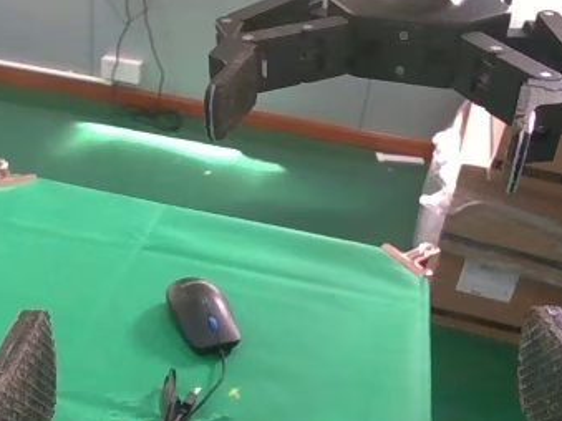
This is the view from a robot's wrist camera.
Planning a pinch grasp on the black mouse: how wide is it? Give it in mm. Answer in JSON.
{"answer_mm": 56}
